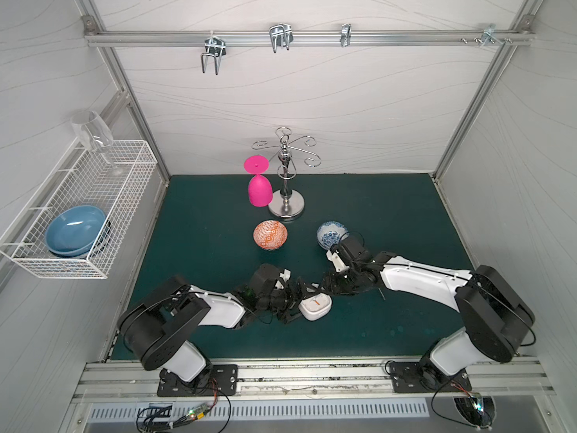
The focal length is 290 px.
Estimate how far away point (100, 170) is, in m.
0.79
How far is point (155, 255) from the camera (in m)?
1.03
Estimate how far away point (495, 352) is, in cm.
45.8
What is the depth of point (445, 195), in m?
1.24
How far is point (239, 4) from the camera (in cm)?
77.5
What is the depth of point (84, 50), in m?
0.79
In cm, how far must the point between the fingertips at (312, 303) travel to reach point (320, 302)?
2.3
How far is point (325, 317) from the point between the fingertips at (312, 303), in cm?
5.9
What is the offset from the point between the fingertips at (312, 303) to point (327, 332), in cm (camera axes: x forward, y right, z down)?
-1.2, 4.3, 8.2
